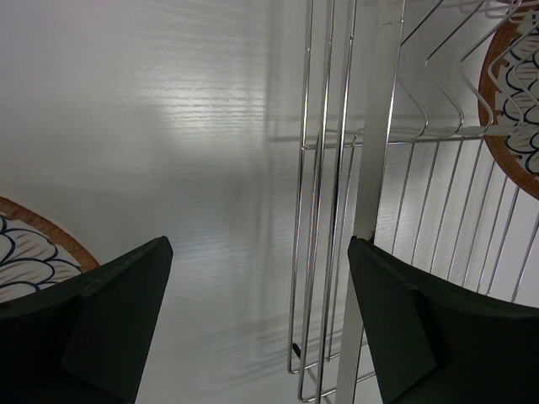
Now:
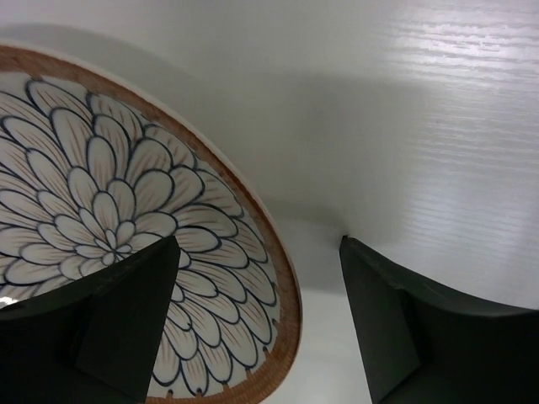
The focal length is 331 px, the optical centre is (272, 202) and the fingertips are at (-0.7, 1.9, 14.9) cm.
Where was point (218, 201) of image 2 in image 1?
[30, 252]
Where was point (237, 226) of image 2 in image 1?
[53, 267]
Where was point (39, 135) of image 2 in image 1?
out of view
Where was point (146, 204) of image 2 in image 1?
out of view
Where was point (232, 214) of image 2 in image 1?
[47, 257]
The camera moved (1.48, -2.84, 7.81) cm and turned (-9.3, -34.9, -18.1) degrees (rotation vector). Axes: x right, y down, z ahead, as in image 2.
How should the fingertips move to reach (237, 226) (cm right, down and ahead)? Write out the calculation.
Match in image 1: (53, 267)
Lens distortion: small
Corrected for the turn = (53, 267) rotated by (9.3, 34.9, 18.1) degrees = (279, 176)
Disparity in y = 176 − 226 = -50 px
Pixels from centre = 176 − 202 = -26 px
Depth = (focal length × move down − pixels from centre × move ahead) ÷ disparity = (331 × (-2.84) − (-26) × 7.81) ÷ (-50) = (-940.04 − (-203.06)) ÷ (-50) = -736.98 ÷ (-50) = 14.7 cm
Right of the camera = (x − centre x) × depth ÷ focal length = (237 − 272) × 14.7 ÷ 331 = -1.6 cm
Down from the camera = (y − centre y) × depth ÷ focal length = (226 − 202) × 14.7 ÷ 331 = 1.1 cm
From the fingertips = (right, down, depth) − fingertips = (-1.6, 1.1, 14.7) − (-0.7, 1.9, 14.9) = (-0.9, -0.8, -0.2) cm
Between the fingers? yes
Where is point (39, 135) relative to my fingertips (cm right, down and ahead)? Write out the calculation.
Match in image 1: out of view, so can't triangulate
Estimated depth ≈ 14.2 cm
Right of the camera ≈ -10.2 cm
Down from the camera ≈ -2.9 cm
From the fingertips = (right, down, depth) − fingertips = (-10.2, -2.9, 14.2) − (-0.7, 1.9, 14.9) = (-9.5, -4.8, -0.7) cm
Between the fingers? no
